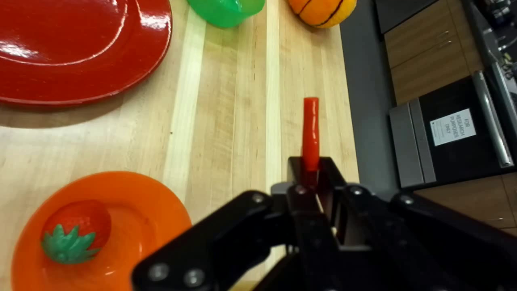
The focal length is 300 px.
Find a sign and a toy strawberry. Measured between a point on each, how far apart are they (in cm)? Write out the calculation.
Sign: pixel (452, 127), depth: about 190.6 cm
Toy strawberry: pixel (83, 220), depth: about 20.3 cm
Difference across the image: about 137.8 cm
Depth difference = 190.6 - 20.3 = 170.3 cm
Distance = sqrt(difference across the image^2 + depth difference^2) = sqrt(137.8^2 + 170.3^2) = 219.1 cm
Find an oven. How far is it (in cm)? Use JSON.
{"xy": [464, 157], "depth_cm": 179.1}
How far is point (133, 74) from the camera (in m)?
0.289
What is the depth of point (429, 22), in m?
2.374
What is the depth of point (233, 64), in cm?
40.4
